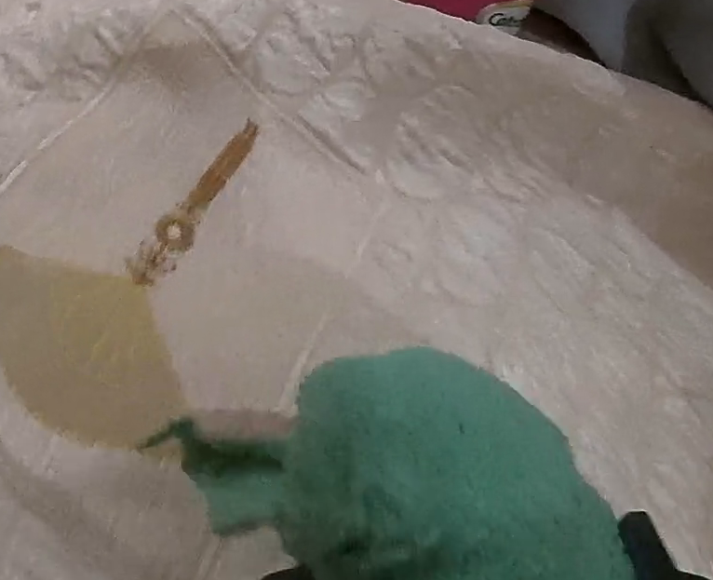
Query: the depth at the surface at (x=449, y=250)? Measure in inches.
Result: 6.9 inches
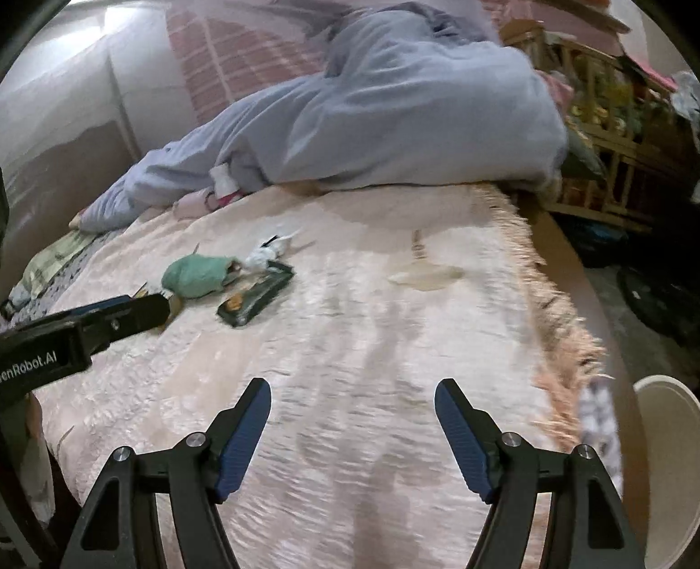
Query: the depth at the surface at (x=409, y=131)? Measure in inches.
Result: 10.5 inches
